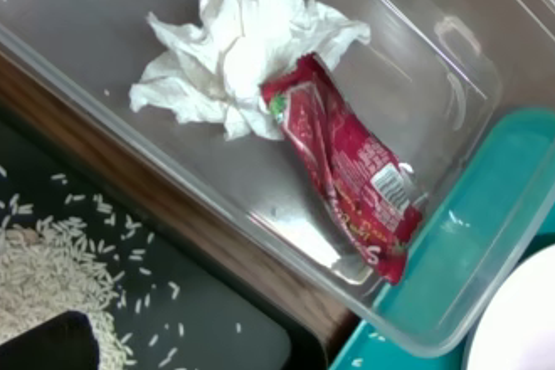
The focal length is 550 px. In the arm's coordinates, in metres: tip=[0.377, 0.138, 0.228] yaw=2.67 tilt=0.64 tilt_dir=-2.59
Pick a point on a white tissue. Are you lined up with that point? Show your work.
White tissue: pixel (263, 29)
Spot straight below the gripper: (210, 239)
Error right in the image ≈ 0.017 m
Error up in the image ≈ 0.108 m
Image right, in the arm's axes = (cos(yaw), sin(yaw)) = (cos(2.67), sin(2.67)) = (-0.891, 0.454)
Image up, in the arm's axes = (-sin(yaw), cos(yaw)) = (-0.454, -0.891)
Move = error right * image right + error up * image up = 0.017 * (-0.891, 0.454) + 0.108 * (-0.454, -0.891) = (-0.064, -0.089) m
Goal = tip + move = (0.377, 0.138) + (-0.064, -0.089) = (0.313, 0.049) m
Length of the move = sqrt((-0.064)^2 + (-0.089)^2) = 0.110 m
Lined up (within 0.02 m)? 0.110 >= 0.02, so no
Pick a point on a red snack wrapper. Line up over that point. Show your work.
Red snack wrapper: pixel (352, 165)
Spot straight below the gripper: (210, 239)
Error right in the image ≈ 0.073 m
Error up in the image ≈ 0.043 m
Image right, in the arm's axes = (cos(yaw), sin(yaw)) = (cos(2.67), sin(2.67)) = (-0.891, 0.454)
Image up, in the arm's axes = (-sin(yaw), cos(yaw)) = (-0.454, -0.891)
Move = error right * image right + error up * image up = 0.073 * (-0.891, 0.454) + 0.043 * (-0.454, -0.891) = (-0.085, -0.005) m
Goal = tip + move = (0.377, 0.138) + (-0.085, -0.005) = (0.292, 0.133) m
Length of the move = sqrt((-0.085)^2 + (-0.005)^2) = 0.085 m
Lined up before moving (within 0.02 m)? 0.085 >= 0.02, so no
